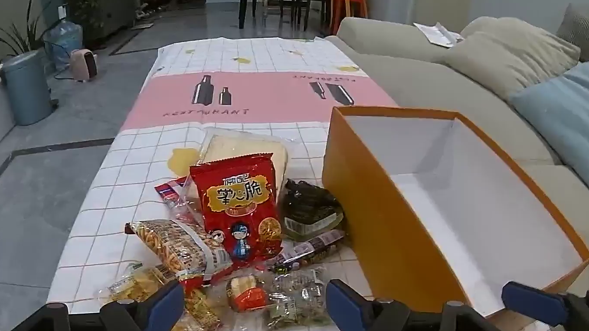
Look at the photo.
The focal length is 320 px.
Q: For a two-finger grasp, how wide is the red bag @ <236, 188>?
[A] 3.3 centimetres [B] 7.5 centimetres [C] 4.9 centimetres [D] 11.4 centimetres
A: B
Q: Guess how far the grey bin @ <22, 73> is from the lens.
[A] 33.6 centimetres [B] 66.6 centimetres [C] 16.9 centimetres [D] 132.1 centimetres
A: D
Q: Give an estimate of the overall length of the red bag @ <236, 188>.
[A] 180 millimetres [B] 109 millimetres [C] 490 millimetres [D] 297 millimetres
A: B
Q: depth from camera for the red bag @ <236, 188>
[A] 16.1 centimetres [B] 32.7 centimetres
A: B
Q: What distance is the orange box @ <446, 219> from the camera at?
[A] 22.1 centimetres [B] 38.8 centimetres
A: B
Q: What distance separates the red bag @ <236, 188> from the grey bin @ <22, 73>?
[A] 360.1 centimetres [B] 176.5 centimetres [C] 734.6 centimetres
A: B
